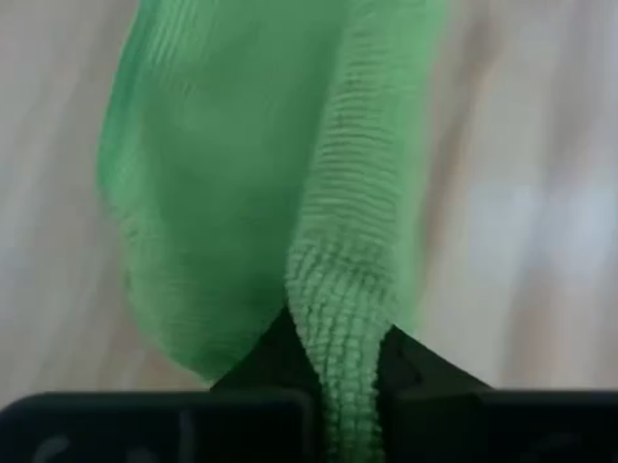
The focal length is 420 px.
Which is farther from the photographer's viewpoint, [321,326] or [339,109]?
[339,109]

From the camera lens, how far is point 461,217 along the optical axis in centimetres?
15.6

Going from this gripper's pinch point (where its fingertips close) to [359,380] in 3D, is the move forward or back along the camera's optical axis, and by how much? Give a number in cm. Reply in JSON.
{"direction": "back", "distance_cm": 3.8}

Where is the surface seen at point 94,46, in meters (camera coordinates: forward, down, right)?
(0.114, -0.052, -0.061)

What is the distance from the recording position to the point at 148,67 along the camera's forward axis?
119 mm

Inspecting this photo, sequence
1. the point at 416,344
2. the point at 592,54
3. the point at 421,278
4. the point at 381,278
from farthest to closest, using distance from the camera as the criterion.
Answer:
1. the point at 592,54
2. the point at 421,278
3. the point at 381,278
4. the point at 416,344

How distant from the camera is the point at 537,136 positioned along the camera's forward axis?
0.18 metres

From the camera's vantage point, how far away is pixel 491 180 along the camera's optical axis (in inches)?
6.44

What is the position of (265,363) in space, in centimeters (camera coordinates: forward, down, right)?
(6.5, 2.1, -0.7)

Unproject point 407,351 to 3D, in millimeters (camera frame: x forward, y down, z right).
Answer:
(71, 20, 16)

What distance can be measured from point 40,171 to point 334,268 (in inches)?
3.18

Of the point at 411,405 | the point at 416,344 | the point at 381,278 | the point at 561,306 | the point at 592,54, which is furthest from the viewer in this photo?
the point at 592,54

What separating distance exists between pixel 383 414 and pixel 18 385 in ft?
0.30

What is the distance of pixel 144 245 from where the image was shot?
113 mm

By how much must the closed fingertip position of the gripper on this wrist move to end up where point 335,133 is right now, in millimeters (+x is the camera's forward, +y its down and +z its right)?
(3, -47, 3)

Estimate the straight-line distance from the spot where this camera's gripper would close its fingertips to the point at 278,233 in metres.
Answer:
0.03

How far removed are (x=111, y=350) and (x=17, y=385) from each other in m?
0.02

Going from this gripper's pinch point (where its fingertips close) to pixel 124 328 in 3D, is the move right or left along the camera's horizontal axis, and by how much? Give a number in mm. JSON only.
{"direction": "left", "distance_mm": 54}

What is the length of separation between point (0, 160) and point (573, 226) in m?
0.20

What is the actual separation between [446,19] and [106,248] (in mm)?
149

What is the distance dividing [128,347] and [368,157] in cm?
8.2

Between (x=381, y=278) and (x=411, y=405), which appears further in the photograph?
(x=381, y=278)

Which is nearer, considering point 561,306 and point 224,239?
point 224,239

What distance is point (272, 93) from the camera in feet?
0.42

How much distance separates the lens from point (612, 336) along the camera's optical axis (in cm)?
17.9

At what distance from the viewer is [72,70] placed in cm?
11.1

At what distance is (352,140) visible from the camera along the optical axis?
0.366 feet
